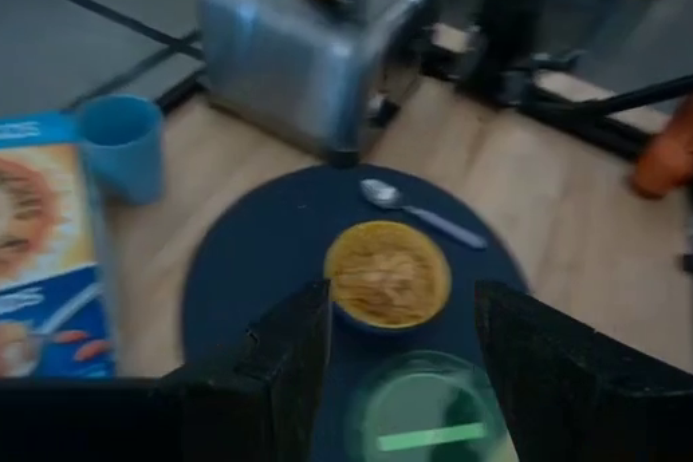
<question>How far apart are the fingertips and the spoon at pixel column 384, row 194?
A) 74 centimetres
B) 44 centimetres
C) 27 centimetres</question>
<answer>B</answer>
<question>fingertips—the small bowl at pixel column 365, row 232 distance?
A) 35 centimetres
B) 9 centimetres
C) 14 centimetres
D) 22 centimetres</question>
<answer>A</answer>
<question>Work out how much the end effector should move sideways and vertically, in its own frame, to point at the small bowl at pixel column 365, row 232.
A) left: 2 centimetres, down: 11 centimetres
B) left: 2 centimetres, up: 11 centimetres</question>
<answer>A</answer>
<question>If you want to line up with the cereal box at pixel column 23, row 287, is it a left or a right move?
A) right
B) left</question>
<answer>B</answer>
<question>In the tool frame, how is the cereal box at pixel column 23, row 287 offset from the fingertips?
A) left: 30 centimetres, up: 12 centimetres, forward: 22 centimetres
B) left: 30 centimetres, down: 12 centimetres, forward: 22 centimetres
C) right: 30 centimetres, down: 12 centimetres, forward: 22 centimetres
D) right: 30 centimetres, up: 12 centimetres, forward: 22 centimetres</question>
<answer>B</answer>
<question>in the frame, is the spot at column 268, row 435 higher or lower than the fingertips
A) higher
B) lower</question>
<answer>B</answer>
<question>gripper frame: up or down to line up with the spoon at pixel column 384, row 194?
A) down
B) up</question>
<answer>A</answer>
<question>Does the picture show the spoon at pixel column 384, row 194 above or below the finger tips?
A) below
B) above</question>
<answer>B</answer>
